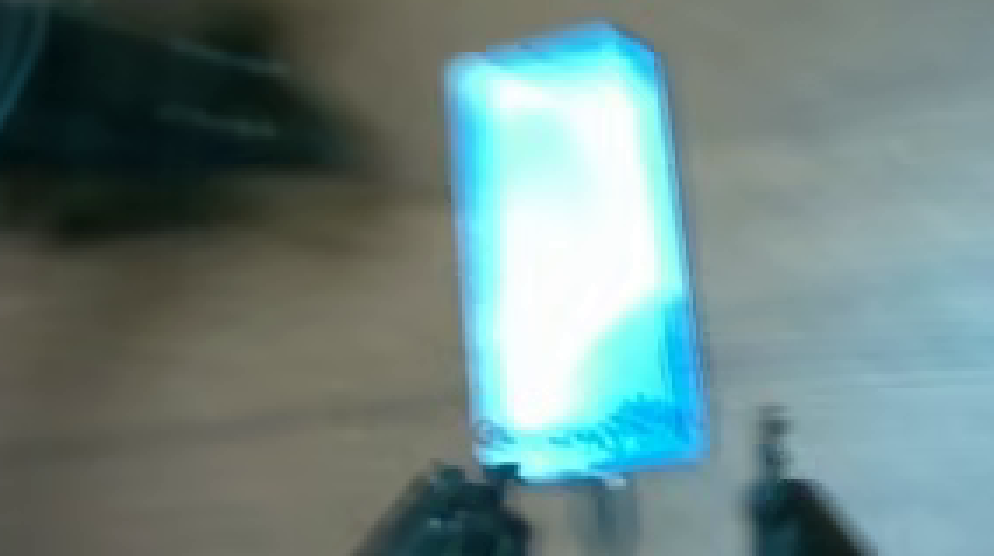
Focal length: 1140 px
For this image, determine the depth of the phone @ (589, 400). 39.9cm
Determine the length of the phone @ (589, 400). 17.1cm
